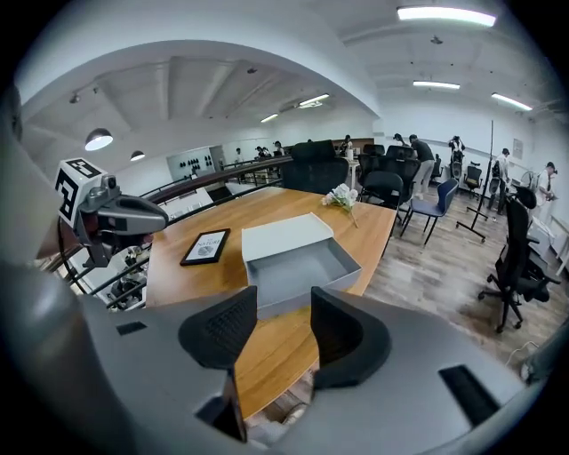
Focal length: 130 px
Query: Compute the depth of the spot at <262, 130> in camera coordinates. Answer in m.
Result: 5.408 metres
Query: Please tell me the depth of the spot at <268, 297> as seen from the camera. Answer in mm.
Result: 282 millimetres
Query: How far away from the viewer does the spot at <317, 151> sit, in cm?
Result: 92.9 centimetres
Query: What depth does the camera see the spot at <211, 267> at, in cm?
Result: 38.8 centimetres
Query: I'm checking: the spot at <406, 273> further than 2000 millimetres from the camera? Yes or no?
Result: no
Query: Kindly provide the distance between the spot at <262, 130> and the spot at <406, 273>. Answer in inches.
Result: 270.8 inches
